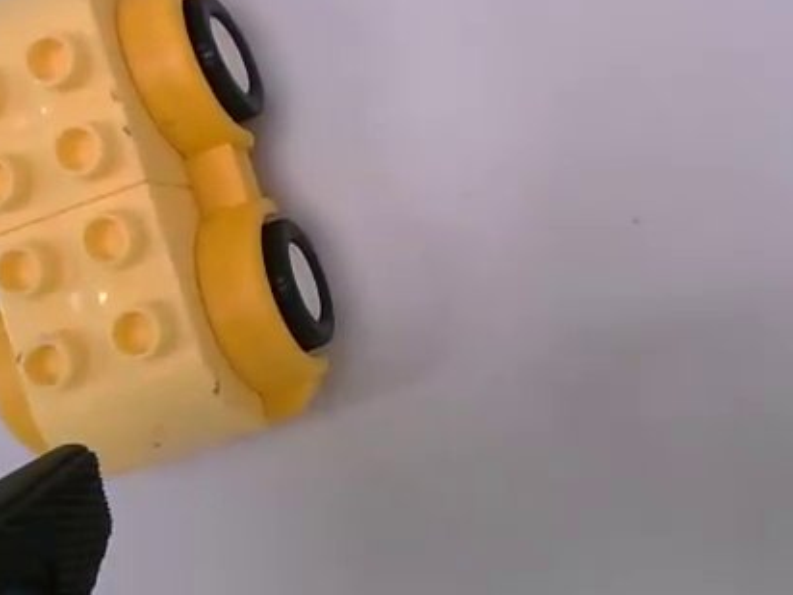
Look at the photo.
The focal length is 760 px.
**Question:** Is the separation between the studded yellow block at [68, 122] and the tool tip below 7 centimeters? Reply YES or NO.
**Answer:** NO

